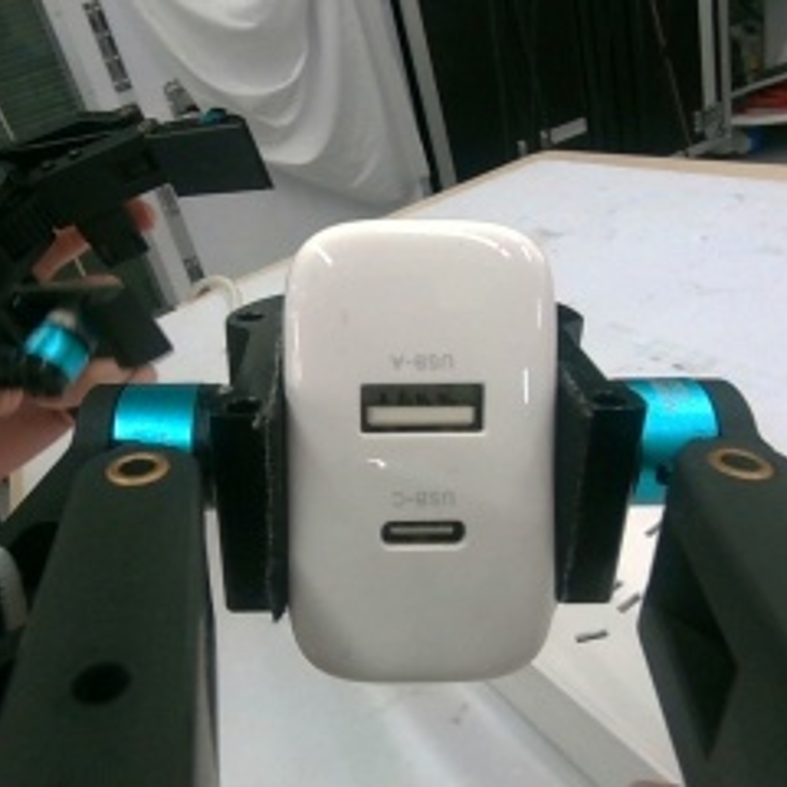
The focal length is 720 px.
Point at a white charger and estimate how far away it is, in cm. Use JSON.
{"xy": [421, 309], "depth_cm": 9.3}
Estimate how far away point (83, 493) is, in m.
0.07
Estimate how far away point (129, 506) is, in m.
0.07
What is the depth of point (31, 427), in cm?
28.2
